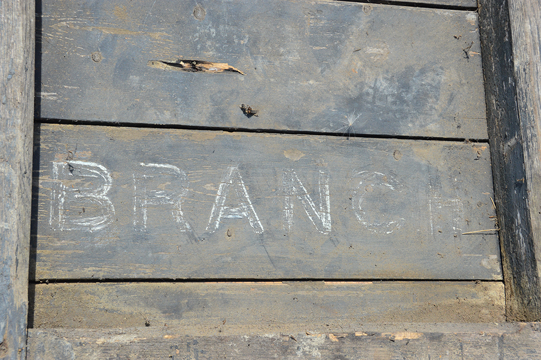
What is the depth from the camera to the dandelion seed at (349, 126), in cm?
104.2
